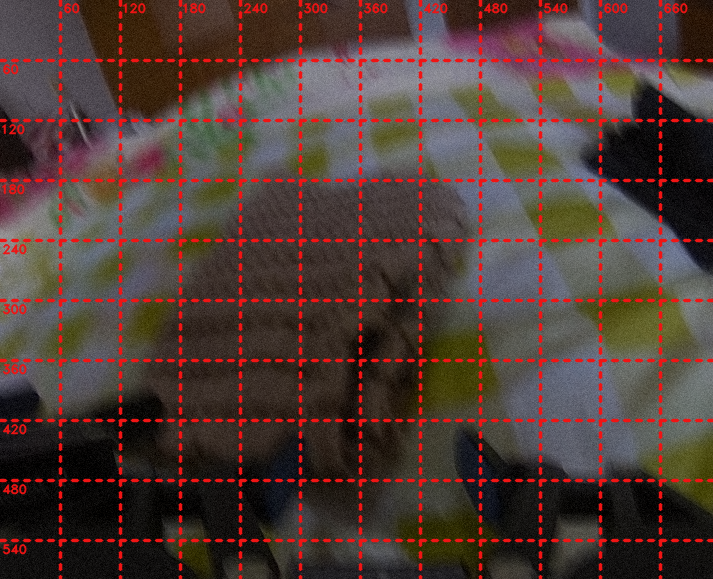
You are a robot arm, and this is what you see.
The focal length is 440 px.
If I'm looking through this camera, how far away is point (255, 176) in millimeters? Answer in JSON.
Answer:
{"estimate_mm": 516}
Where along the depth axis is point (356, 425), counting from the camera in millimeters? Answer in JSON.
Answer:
{"estimate_mm": 171}
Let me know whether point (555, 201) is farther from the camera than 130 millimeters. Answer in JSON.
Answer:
{"estimate": true}
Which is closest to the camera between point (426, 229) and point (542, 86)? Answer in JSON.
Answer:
{"estimate": "point (426, 229)"}
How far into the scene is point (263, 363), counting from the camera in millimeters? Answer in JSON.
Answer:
{"estimate_mm": 212}
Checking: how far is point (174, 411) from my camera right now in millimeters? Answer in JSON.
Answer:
{"estimate_mm": 224}
